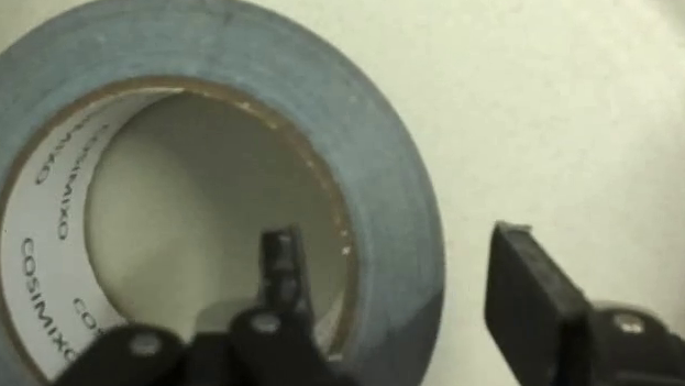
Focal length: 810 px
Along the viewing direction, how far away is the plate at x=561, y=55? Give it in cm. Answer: Approx. 21 centimeters.
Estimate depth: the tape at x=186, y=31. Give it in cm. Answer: Approx. 16 centimeters.
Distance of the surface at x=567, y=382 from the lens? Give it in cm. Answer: Approx. 14 centimeters.
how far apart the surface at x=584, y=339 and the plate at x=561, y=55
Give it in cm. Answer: Approx. 10 centimeters.
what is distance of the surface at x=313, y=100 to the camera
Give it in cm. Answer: Approx. 17 centimeters.
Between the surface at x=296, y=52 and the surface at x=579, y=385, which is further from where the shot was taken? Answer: The surface at x=296, y=52.
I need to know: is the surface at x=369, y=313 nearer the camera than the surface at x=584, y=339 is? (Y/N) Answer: N.
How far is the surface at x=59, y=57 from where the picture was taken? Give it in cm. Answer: Approx. 17 centimeters.
